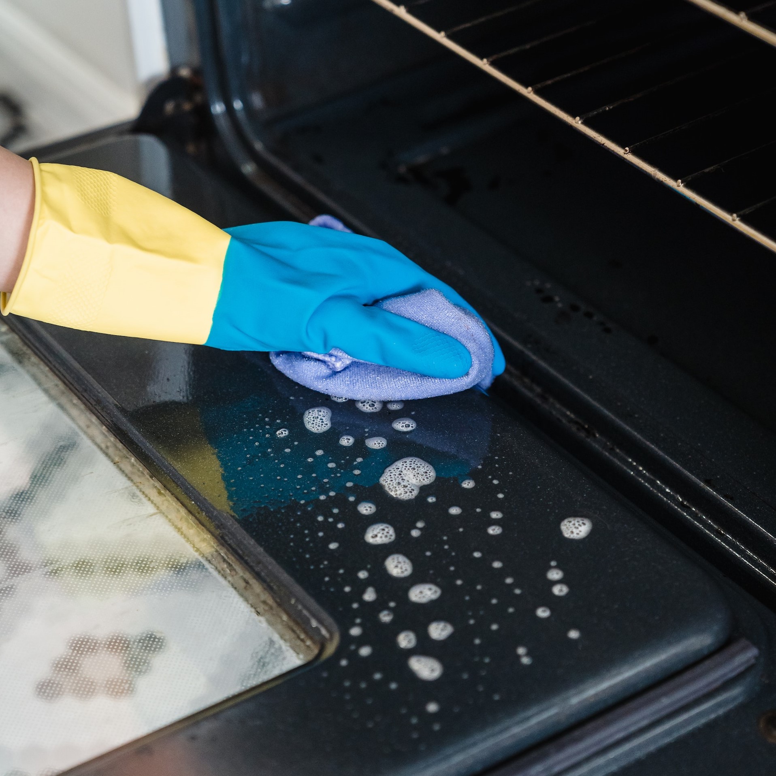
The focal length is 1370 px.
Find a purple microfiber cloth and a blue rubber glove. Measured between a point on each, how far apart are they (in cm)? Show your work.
Purple microfiber cloth: at (390, 377), depth: about 83.7 cm
Blue rubber glove: at (328, 300), depth: about 83.8 cm
Difference across the image: about 6.0 cm
Depth difference = 83.8 - 83.7 = 0.1 cm
Total distance = sqrt(difference across the image^2 + depth difference^2) = sqrt(6.0^2 + 0.1^2) = 6.0 cm
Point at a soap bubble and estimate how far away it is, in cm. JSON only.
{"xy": [407, 477], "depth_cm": 79.9}
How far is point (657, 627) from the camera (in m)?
0.732
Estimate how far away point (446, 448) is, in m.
0.817
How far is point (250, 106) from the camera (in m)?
1.107
